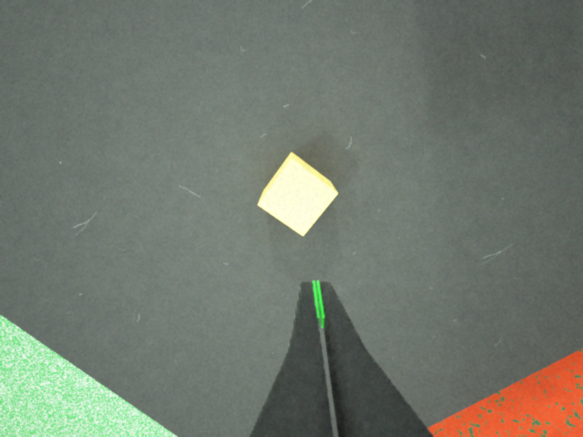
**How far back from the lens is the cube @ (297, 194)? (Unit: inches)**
8.6in

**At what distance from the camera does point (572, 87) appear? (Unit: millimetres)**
234mm

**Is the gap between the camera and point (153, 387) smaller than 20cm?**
No

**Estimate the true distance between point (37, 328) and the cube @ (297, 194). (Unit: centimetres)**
34.5cm

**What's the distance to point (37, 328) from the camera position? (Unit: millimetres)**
317mm

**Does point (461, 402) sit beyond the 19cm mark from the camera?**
Yes

